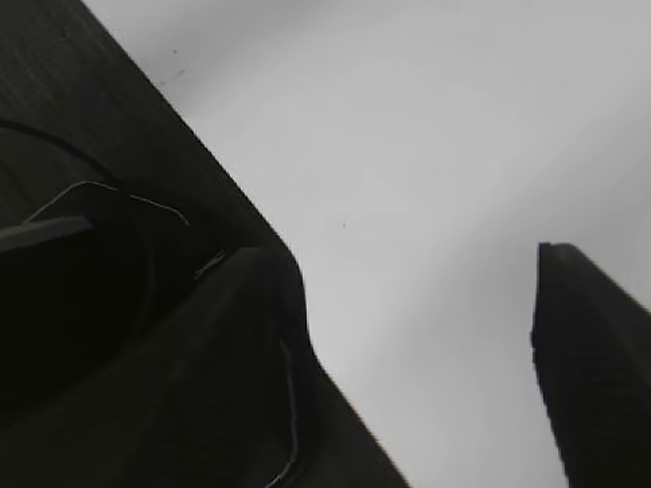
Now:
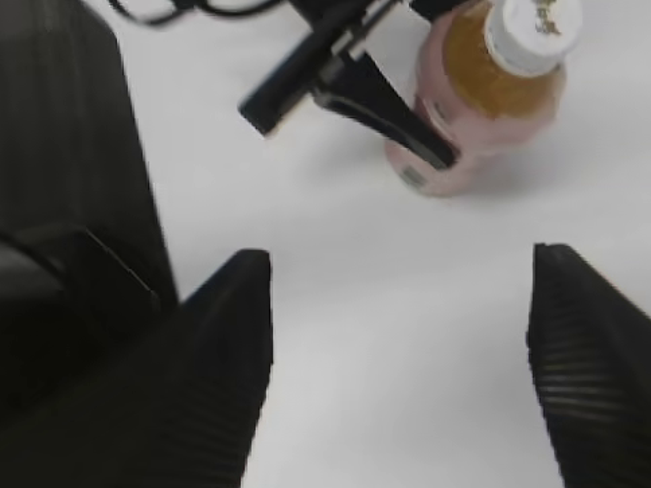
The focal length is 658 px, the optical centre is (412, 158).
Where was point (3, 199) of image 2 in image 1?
[25, 196]
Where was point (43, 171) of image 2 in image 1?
[50, 158]
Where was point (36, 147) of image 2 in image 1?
[34, 139]
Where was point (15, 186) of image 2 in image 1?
[31, 180]
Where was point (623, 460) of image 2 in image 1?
on the gripper
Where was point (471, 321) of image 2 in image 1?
[463, 24]
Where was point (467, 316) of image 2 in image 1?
[458, 21]
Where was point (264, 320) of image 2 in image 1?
on the gripper
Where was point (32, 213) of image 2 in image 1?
[57, 198]
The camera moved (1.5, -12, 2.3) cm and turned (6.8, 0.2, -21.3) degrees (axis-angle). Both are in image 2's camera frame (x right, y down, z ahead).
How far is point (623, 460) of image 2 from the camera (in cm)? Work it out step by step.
Same point in image 1: it moves with the camera, so can't triangulate
Depth by eye ≈ 7.8 cm
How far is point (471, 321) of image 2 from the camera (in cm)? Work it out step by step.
Same point in image 1: (463, 24)
Lens distortion: small
With the camera's turn undone = (463, 24) rotated by (-6.8, -0.2, 21.3) degrees = (490, 129)
Parallax in y = 129 - 321 = -192 px
Pixels from centre = 129 - 158 = -29 px
Depth = (focal length × move down - pixels from centre × move ahead) / parallax = (658 × (-12) - (-29) × 2.3) / (-192) = (-7896 - (-66.7)) / (-192) = -7829.3 / (-192) = 40.8 cm
